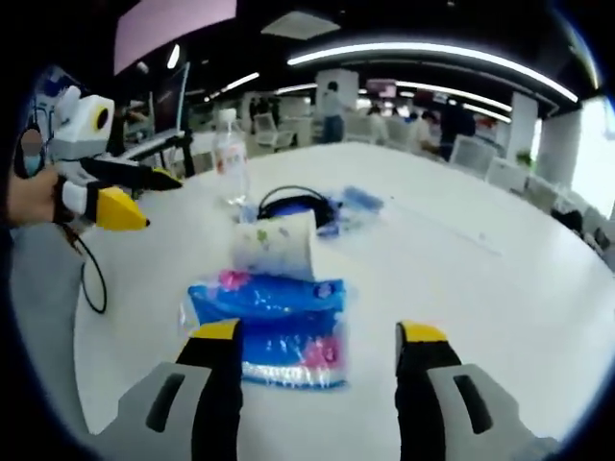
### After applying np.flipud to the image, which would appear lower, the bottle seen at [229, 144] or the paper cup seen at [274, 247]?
the bottle

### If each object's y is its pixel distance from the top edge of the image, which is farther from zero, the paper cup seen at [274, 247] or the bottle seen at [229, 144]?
the paper cup

